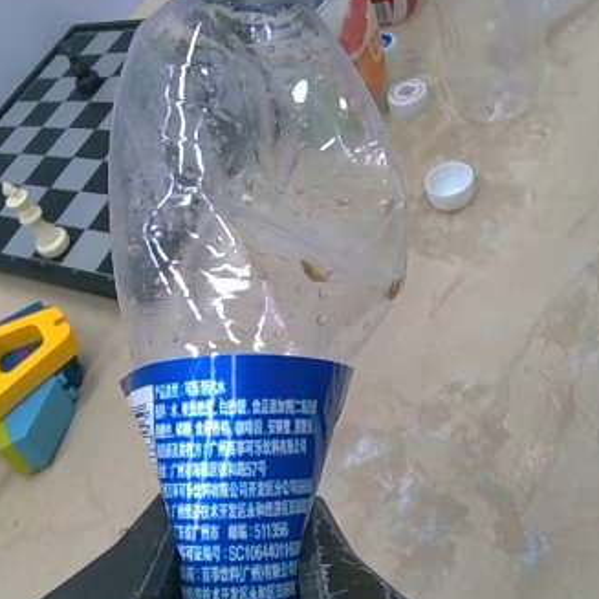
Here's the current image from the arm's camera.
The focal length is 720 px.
the white cap at (x=451, y=184) width estimate (meters): 0.031
